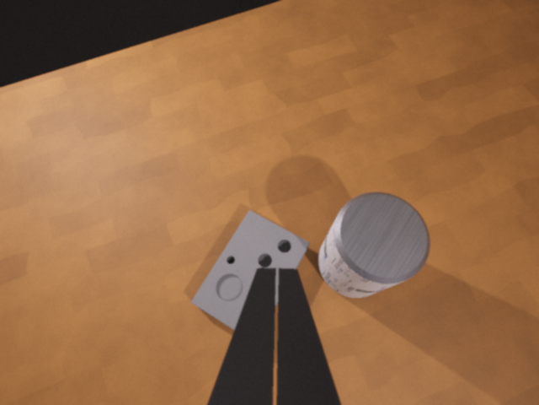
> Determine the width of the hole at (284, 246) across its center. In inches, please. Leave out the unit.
0.6
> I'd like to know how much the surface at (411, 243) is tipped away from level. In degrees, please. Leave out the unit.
0
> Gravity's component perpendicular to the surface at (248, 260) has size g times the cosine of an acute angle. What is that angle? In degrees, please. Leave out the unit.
0
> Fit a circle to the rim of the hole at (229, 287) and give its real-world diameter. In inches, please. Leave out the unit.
1.1
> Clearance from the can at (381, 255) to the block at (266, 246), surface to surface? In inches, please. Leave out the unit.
0.5
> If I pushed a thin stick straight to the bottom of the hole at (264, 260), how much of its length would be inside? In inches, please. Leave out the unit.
0.6
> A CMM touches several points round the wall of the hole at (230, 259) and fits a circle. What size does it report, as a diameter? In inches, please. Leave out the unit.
0.3
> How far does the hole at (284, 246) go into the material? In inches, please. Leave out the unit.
0.6
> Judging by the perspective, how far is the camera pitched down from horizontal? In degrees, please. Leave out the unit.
68
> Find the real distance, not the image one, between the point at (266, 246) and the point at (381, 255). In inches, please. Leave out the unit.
5.1
